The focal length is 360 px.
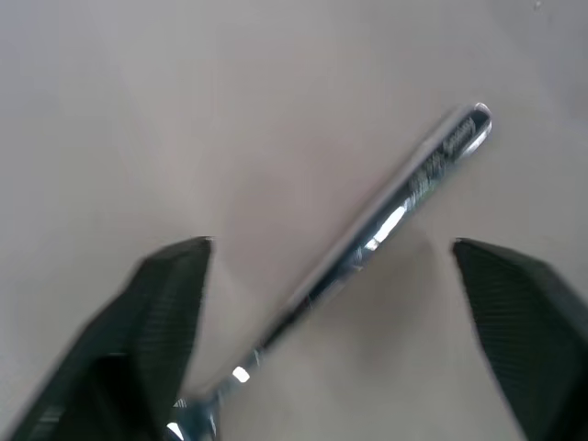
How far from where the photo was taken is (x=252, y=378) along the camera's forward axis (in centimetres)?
9.9

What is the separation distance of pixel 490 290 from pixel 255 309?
0.060m

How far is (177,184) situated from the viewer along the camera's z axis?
109mm

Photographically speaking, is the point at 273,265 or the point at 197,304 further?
the point at 273,265

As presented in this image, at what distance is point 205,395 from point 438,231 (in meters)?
0.079

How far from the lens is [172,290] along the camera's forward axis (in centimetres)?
7.0

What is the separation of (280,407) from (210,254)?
4.5cm

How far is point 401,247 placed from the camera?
0.104 meters

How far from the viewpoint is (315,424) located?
9.6cm

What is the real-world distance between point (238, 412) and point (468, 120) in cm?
10.5

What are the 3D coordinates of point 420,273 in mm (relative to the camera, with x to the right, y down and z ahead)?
(35, 14, 102)

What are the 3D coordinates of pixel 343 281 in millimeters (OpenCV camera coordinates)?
(13, 17, 102)

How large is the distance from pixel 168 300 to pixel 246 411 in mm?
48

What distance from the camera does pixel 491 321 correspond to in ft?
0.269

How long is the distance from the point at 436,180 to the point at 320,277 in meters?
0.043

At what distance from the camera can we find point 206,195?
0.358ft

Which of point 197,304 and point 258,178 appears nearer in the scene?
point 197,304

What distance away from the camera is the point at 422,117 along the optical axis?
11.0cm

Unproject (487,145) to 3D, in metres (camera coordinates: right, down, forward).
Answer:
(0.057, -0.023, 0.107)

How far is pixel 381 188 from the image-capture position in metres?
0.107
